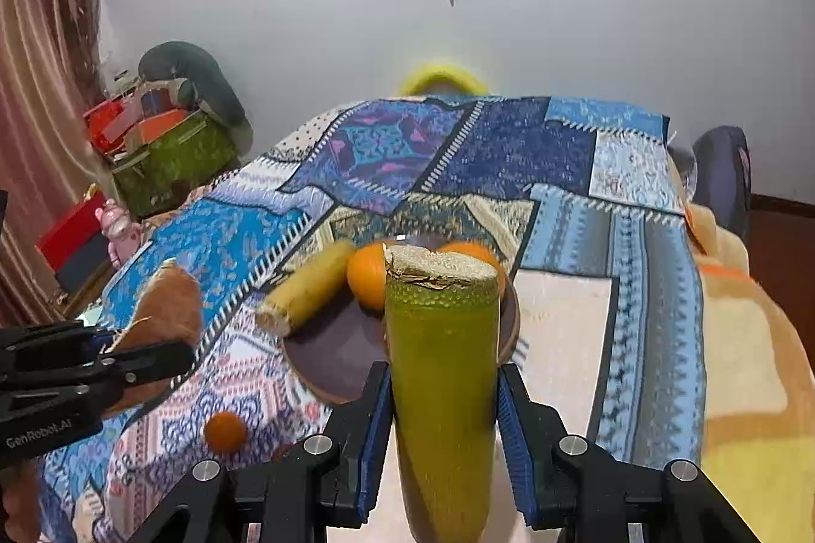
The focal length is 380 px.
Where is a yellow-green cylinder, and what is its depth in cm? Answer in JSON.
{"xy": [439, 299], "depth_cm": 9.5}
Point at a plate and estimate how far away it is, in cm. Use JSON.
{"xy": [332, 354], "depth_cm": 28.5}
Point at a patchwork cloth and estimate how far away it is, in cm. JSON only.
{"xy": [567, 187], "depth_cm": 41.5}
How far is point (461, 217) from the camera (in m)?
0.41
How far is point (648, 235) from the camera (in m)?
0.36
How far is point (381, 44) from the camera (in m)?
1.12
